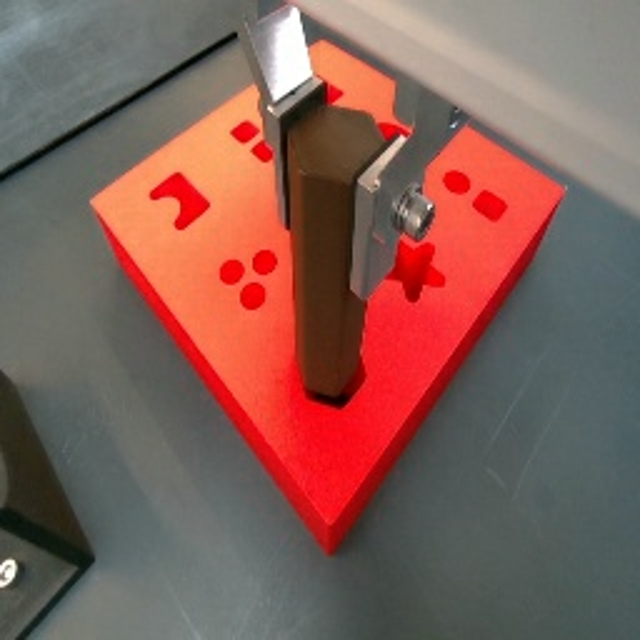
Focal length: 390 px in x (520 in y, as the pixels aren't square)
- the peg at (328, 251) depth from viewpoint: 5 inches
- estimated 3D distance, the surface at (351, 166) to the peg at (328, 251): 1 inch
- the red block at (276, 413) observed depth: 8 inches
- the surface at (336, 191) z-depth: 5 inches
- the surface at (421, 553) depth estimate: 8 inches
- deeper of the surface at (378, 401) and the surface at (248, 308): the surface at (248, 308)
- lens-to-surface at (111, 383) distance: 10 inches
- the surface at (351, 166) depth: 5 inches
